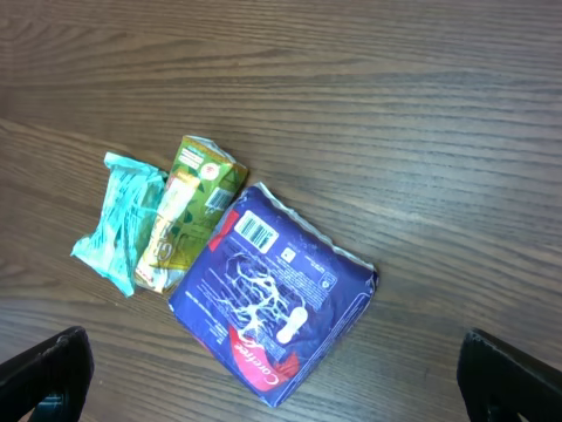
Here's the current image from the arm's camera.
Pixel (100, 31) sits 16 inches from the camera.
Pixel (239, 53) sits 14 inches from the camera.
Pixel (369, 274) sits 11 inches from the camera.
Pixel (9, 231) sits 17 inches from the camera.
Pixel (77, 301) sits 16 inches from the camera.
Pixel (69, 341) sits 3 inches from the camera.
